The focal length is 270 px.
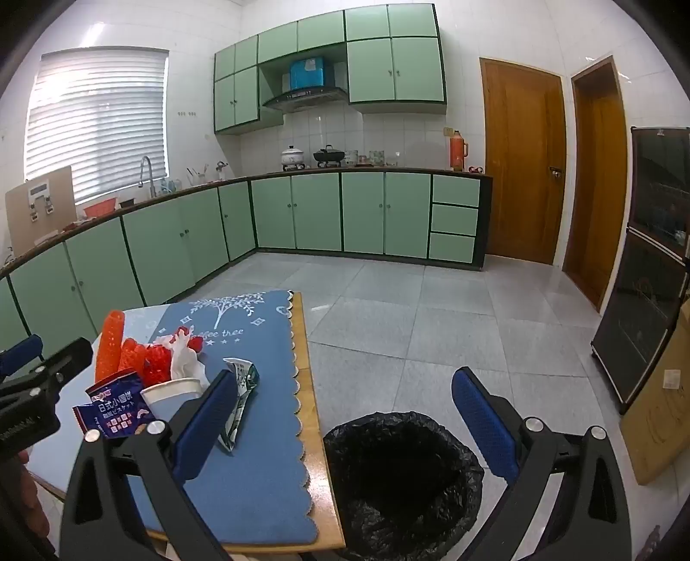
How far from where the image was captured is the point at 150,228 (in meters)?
1.366

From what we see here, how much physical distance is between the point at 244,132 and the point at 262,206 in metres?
1.109

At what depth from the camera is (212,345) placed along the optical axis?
1.470 ft

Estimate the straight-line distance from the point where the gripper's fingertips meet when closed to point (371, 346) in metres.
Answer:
1.128

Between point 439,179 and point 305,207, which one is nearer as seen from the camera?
point 439,179

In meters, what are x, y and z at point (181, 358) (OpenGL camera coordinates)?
(-0.230, -0.091, -0.314)

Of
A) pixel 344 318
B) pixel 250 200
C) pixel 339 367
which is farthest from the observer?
pixel 250 200

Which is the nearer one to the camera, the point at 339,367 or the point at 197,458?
the point at 197,458

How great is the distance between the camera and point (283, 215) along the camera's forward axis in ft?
7.630

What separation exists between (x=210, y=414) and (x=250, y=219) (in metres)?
2.610

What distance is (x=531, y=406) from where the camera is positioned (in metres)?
0.793

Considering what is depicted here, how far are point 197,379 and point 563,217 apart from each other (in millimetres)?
2949

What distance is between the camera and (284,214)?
2.318 metres

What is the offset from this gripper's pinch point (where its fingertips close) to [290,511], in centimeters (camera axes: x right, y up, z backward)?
(-5.6, -18.2, -6.7)

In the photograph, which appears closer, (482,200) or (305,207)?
(482,200)

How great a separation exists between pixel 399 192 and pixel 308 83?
1411 millimetres

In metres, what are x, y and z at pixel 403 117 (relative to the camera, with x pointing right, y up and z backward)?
(0.538, 1.654, -2.043)

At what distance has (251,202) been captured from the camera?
2360mm

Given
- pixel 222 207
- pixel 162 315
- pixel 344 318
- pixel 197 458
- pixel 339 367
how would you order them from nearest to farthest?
pixel 197 458
pixel 162 315
pixel 339 367
pixel 344 318
pixel 222 207

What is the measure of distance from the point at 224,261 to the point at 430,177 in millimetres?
1829

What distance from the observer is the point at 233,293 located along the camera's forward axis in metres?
1.781

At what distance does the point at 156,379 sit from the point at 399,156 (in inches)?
99.53

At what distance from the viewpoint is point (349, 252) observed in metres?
2.277

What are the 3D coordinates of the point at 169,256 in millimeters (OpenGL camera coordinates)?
(-1248, 264, -1569)

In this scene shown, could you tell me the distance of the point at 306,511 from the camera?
0.198m

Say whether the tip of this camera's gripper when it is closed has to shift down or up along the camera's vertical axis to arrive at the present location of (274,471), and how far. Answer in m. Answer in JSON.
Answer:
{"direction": "down", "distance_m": 0.162}

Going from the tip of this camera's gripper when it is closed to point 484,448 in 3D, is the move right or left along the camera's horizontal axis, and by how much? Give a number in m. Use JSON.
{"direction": "right", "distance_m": 0.048}
